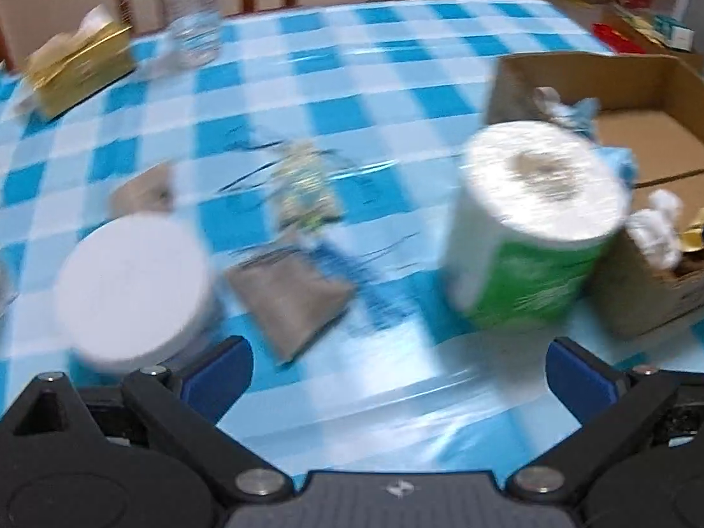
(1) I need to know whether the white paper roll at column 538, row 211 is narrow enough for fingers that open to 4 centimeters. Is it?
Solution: No
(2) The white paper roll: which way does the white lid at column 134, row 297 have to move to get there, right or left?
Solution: Right
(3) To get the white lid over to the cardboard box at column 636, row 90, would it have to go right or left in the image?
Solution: Right
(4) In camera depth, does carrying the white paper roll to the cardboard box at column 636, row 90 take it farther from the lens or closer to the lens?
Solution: Farther
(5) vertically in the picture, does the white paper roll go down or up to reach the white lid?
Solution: Down
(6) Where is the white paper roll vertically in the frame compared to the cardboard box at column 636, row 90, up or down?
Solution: Down
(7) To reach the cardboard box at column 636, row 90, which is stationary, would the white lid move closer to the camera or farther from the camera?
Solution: Farther
